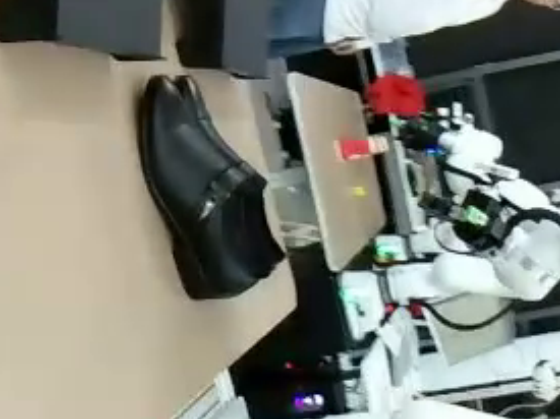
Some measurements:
### Which is farther from the spot the photo was taken from, the point at (x=153, y=224) or the point at (x=518, y=358)? Answer in a sentence.
That's the point at (x=518, y=358).

### Given the point at (x=239, y=102) and the point at (x=237, y=253), return the one closer to the camera. Answer in a sentence.
The point at (x=237, y=253) is closer to the camera.

### Find the distance between the point at (x=518, y=33) and the camera. Answer in a sentence.
The camera is 158.8in from the point at (x=518, y=33).

### What's the distance from my viewpoint to the point at (x=190, y=125)? Tell me briefly.
Roughly 33.7in.

### Is the point at (x=222, y=212) more than 70in from where the picture was taken?
no

